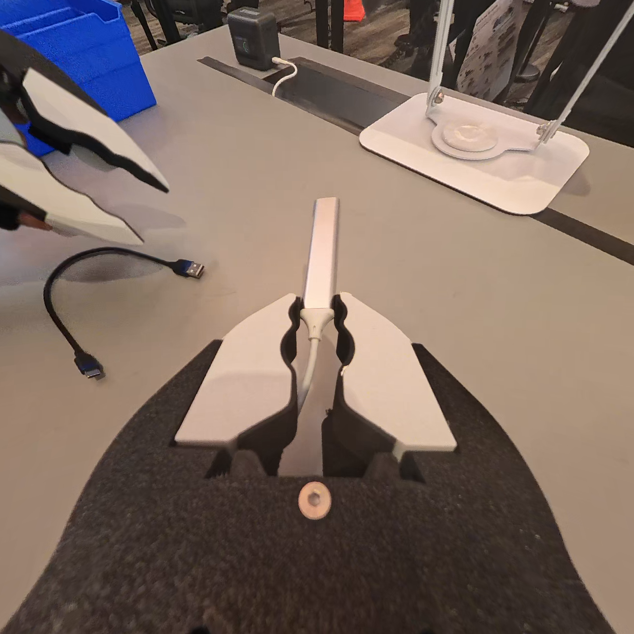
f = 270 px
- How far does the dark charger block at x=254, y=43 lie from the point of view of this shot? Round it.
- It's roughly 0.43 m from the lens.
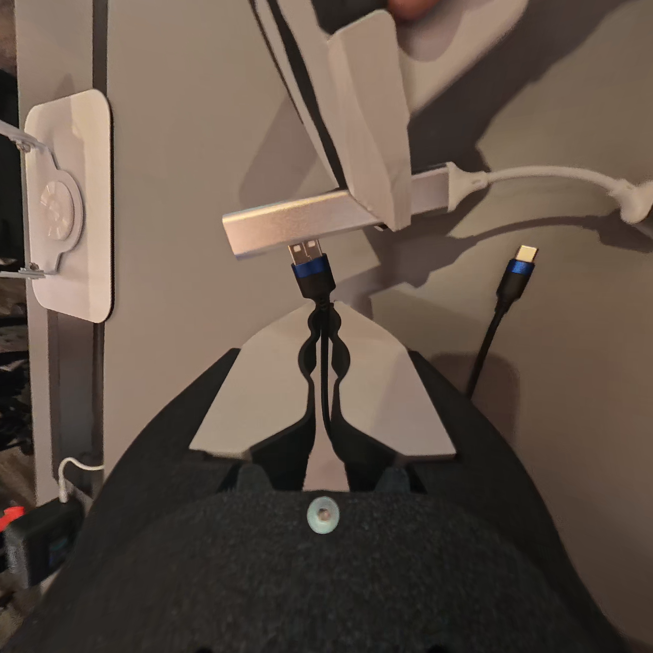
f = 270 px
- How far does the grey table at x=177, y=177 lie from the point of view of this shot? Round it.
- It's roughly 0.23 m from the lens.
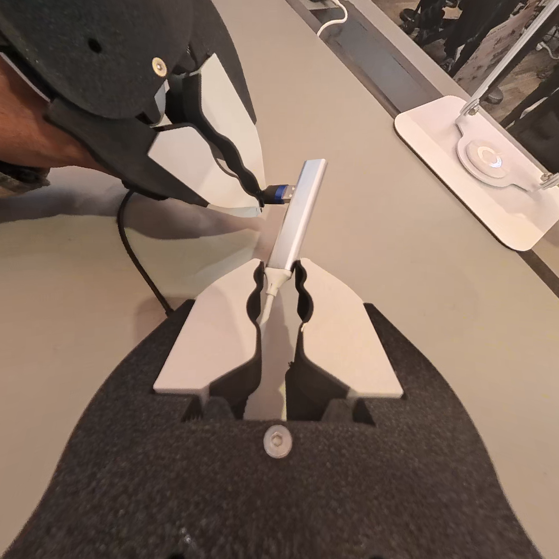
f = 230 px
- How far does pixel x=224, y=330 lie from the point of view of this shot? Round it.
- It's roughly 0.08 m from the lens.
